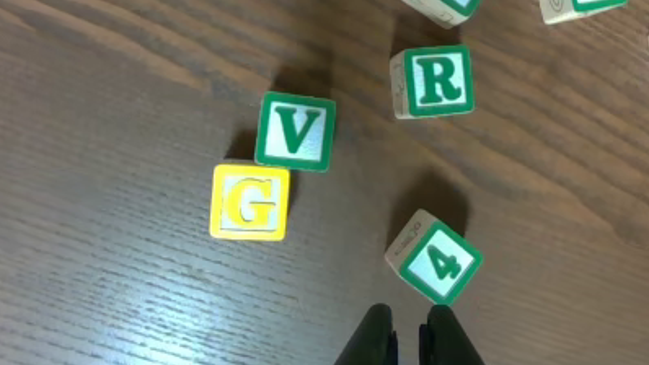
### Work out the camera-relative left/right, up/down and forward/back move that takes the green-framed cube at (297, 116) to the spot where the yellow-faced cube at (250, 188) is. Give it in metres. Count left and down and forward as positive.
0.019, 0.029, -0.003

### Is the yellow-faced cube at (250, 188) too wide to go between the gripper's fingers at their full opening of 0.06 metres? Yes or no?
No.

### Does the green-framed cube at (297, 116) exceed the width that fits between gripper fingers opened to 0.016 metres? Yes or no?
Yes.

